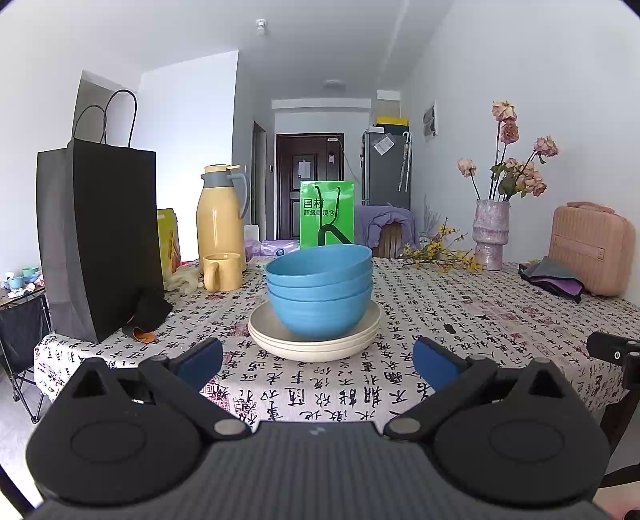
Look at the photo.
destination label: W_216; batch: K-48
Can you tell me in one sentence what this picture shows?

A gripper faces a cloth-covered table holding stacked blue bowls on pale plates, a yellow jug and mug, bags and a vase of flowers.

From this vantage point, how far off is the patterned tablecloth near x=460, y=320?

approximately 52.6cm

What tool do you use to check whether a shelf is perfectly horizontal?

A spirit level

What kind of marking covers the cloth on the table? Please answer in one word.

Writing

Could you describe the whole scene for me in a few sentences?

A table in a white-walled room holds a stack of blue bowls on pale plates, with a yellow jug and mug, a black bag and a green bag around them. On the right are a vase of pink flowers and a small pink case. A dark door and a grey fridge stand in the background, and a black gripper fills the front of the view.

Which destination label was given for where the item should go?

W_216

